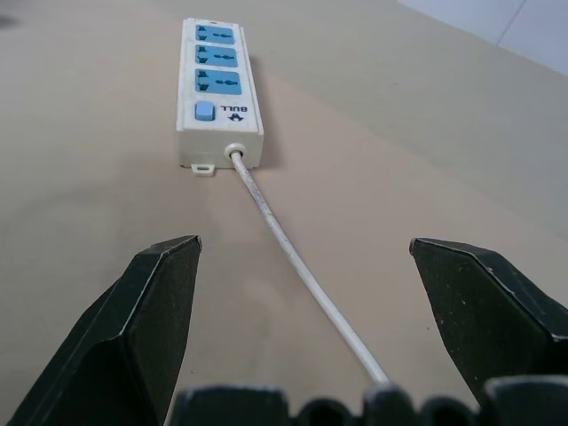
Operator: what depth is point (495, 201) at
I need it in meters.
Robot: Approx. 0.289 m.
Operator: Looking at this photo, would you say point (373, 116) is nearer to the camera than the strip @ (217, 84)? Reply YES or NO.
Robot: NO.
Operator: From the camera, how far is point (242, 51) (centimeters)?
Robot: Approx. 29.5 cm.
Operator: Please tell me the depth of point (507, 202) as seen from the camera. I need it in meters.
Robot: Approx. 0.290 m.
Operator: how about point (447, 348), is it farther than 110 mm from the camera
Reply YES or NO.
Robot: NO.
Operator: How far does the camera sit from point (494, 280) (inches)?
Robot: Approx. 2.7 in.
